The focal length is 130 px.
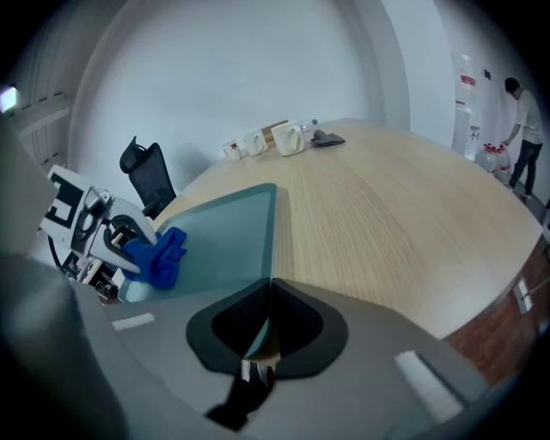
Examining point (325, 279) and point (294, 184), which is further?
point (294, 184)

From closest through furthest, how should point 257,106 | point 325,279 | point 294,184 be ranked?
point 325,279, point 294,184, point 257,106

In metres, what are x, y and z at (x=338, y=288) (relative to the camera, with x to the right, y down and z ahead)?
(0.051, 0.057, 0.090)

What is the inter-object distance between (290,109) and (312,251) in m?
0.917

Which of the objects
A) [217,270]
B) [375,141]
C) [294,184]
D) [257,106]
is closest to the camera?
[217,270]

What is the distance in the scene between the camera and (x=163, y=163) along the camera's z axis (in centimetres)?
60.9

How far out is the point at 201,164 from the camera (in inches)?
36.70

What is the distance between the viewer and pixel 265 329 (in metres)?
0.090

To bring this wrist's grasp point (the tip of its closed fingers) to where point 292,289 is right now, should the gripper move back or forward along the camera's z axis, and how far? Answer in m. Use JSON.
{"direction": "back", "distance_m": 0.020}

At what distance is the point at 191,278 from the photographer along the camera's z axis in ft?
0.474

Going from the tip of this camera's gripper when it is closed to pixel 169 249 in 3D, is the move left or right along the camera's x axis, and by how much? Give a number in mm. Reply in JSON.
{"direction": "left", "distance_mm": 156}

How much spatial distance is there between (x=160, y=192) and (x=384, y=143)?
1.146m

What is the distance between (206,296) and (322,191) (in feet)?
0.693

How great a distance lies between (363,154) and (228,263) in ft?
1.094

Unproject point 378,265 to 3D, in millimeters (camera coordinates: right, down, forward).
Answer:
(89, 41, 89)

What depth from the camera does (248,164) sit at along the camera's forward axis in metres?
0.445

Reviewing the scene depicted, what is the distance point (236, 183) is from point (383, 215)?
32.5 cm

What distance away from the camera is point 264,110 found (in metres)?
0.694

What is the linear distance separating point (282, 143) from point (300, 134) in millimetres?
57

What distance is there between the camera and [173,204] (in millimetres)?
449

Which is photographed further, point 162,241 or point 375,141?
point 375,141

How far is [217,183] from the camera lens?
0.404 meters

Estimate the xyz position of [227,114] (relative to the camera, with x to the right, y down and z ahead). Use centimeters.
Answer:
(-31.9, -69.3, 70.9)

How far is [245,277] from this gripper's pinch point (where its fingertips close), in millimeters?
38

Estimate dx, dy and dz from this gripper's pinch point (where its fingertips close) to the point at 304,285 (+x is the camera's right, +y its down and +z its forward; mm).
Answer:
(35, 10, 3)

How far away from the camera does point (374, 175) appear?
17.4 cm

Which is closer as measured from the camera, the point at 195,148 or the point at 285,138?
the point at 285,138
